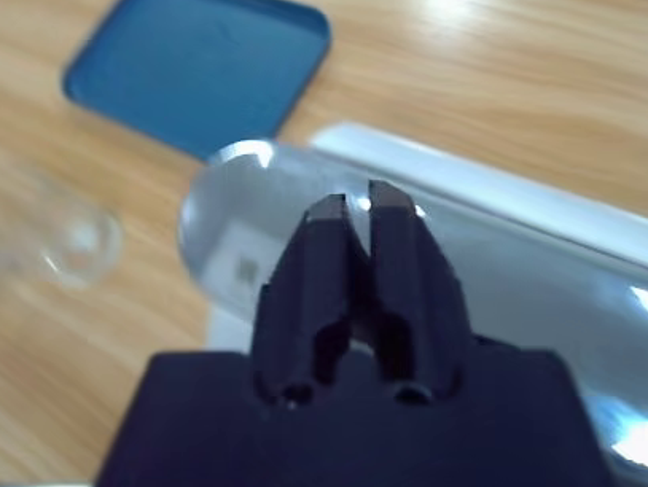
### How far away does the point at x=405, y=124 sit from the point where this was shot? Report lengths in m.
About 0.366 metres

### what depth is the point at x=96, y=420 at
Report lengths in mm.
About 356 millimetres

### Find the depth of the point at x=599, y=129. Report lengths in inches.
About 12.7 inches

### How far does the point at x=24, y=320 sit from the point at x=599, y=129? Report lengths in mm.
About 469 millimetres

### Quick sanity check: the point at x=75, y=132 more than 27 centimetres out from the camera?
Yes

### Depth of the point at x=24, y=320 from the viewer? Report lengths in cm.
About 40.2 centimetres

